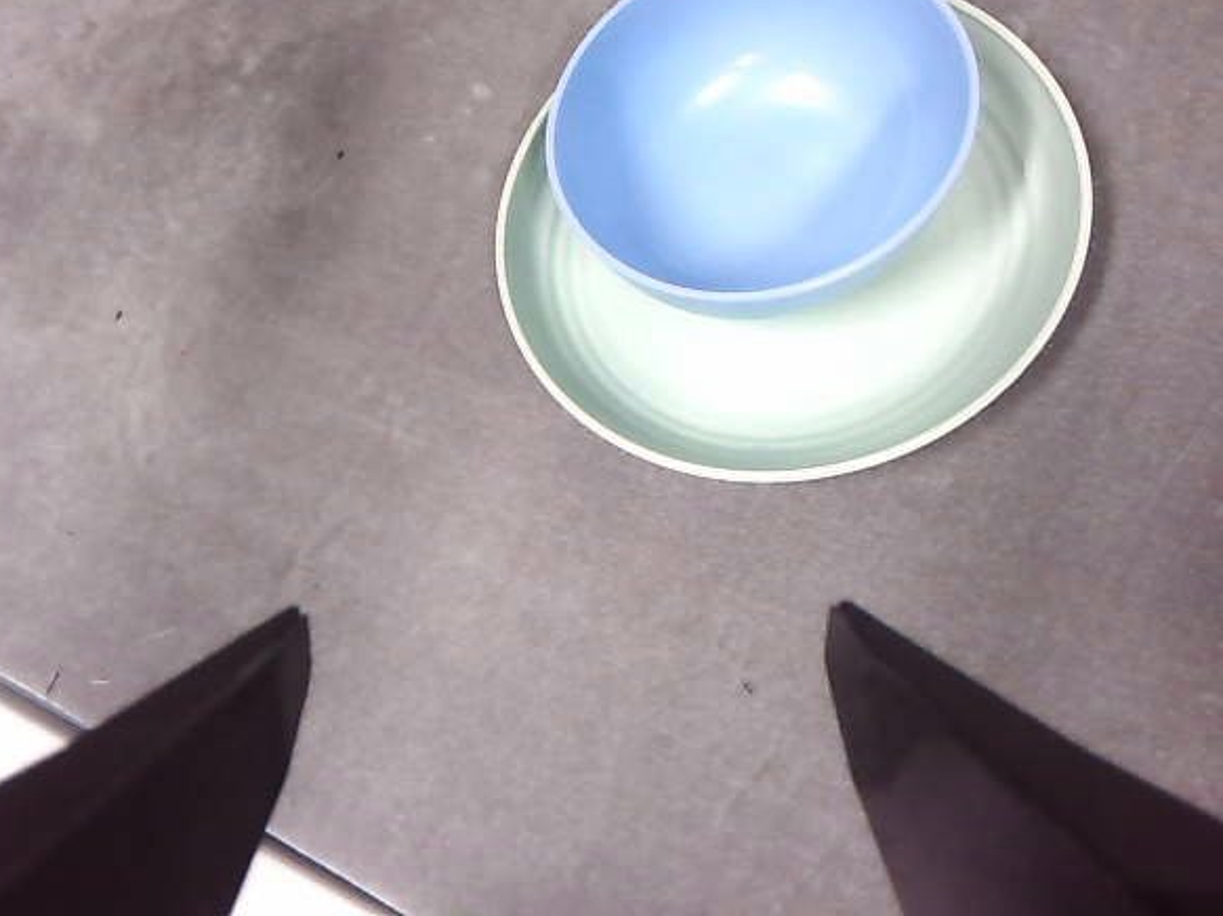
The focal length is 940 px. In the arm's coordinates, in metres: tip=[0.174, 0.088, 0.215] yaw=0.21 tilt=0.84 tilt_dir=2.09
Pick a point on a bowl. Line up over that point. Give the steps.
Bowl: pixel (761, 116)
Going straight down, the gripper lands at: (767, 751)
Error right in the image: about 0.017 m
Error up in the image: about 0.235 m
Image right, in the arm's axes = (cos(yaw), sin(yaw)) = (cos(0.21), sin(0.21)) = (0.978, 0.208)
Image up, in the arm's axes = (-sin(yaw), cos(yaw)) = (-0.208, 0.978)
Move = error right * image right + error up * image up = 0.017 * (0.978, 0.208) + 0.235 * (-0.208, 0.978) = (-0.032, 0.233) m
Target = tip + move = (0.174, 0.088) + (-0.032, 0.233) = (0.142, 0.321) m
Distance to move = sqrt((-0.032)^2 + 0.233^2) = 0.235 m
Lined up to begin with (within 0.02 m)? 0.235 >= 0.02, so no
